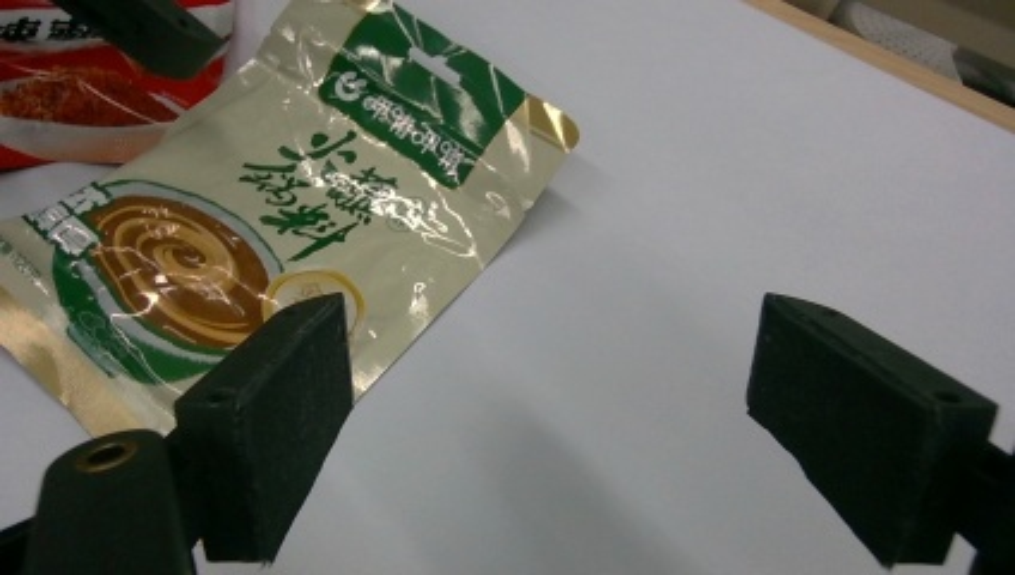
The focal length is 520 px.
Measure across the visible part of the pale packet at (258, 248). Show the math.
Actual span ≈ 17.3 cm
Edge pixels: (62, 398), (495, 70)
Apparent span = sqrt((495 - 62)^2 + (398 - 70)^2) = 543 px
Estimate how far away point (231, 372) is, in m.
0.069
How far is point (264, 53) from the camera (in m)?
0.208
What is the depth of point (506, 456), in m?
0.147
